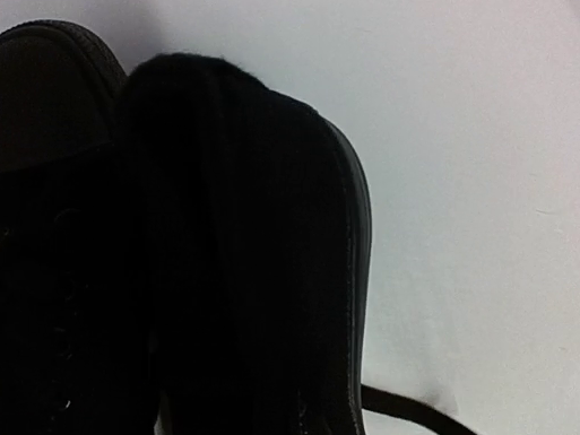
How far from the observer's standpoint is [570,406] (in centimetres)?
19.0

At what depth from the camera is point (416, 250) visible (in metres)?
0.159

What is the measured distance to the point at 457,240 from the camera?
6.40 inches

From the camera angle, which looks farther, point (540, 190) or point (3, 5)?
point (540, 190)

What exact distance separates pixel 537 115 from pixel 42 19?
0.242 metres

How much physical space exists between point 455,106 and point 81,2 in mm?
170

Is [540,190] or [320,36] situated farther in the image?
[540,190]

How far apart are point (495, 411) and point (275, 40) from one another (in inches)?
8.60

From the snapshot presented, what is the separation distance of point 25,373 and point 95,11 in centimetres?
13.6

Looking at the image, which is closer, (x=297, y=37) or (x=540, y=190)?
(x=297, y=37)

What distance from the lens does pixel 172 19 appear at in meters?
0.135

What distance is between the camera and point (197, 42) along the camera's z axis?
13.7 centimetres

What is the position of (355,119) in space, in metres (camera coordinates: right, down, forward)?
(0.027, -0.040, 0.151)

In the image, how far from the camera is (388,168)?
154mm

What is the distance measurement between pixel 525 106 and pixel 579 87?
5.7 cm

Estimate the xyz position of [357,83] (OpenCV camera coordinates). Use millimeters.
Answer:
(28, -55, 150)

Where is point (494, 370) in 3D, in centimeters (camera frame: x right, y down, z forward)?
(10.7, 8.0, 17.2)

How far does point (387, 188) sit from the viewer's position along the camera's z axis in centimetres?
15.5

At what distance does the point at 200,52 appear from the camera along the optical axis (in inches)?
5.42

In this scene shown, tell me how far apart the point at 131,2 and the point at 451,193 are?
0.159m

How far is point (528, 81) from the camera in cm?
16.8
